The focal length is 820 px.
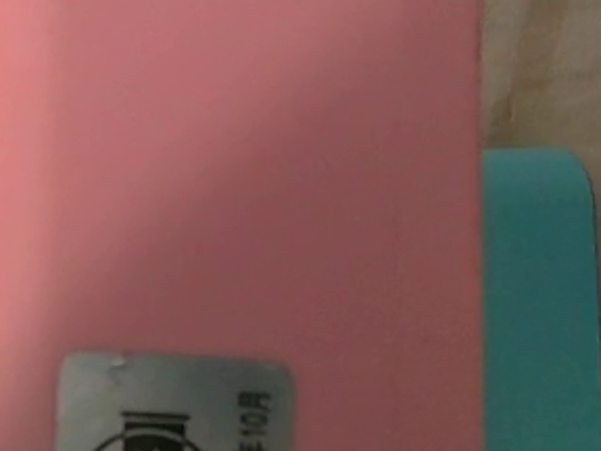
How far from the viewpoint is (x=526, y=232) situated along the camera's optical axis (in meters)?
0.135

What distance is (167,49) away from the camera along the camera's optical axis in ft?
0.171

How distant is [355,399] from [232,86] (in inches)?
0.84

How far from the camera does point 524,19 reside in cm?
15.2

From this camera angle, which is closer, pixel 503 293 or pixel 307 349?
pixel 307 349

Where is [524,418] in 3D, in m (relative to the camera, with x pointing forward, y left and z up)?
(0.134, -0.035, -0.031)

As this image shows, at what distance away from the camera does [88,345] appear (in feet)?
0.165

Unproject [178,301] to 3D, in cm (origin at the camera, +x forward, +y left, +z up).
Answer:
(5.1, 0.8, -0.5)

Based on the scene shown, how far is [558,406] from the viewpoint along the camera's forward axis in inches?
5.35

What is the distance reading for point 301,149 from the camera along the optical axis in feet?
0.172

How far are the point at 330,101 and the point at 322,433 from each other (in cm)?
2.1

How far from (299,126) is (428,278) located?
0.50 inches

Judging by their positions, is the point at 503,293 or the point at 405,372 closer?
the point at 405,372

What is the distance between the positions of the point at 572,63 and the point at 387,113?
0.101m

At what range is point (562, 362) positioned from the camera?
0.449ft

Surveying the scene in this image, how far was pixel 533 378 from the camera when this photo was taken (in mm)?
135

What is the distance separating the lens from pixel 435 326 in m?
0.054

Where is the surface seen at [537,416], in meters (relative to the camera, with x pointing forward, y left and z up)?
(0.134, -0.037, -0.030)

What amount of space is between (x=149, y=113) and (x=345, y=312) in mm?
18

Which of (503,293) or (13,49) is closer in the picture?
(13,49)
